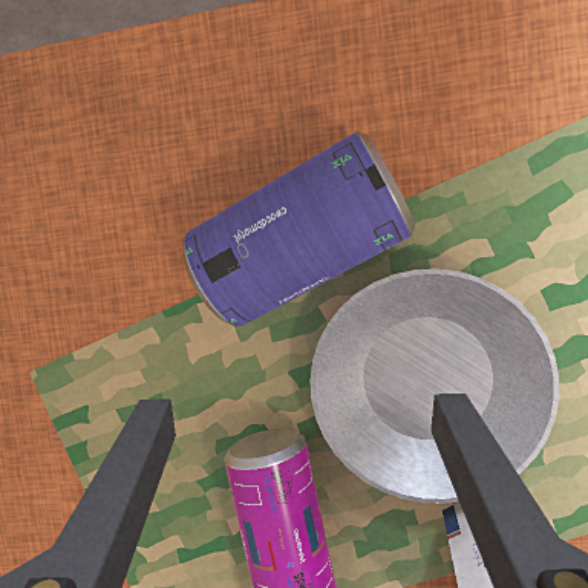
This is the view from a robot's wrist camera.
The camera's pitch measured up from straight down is 12°.
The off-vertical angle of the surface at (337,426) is 50°.
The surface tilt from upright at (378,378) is 90°.
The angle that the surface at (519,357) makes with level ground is 40°.
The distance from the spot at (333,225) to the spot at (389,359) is 10.9 centimetres.
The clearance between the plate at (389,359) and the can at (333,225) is 1.5 centimetres.
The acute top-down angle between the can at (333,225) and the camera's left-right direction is 29°.
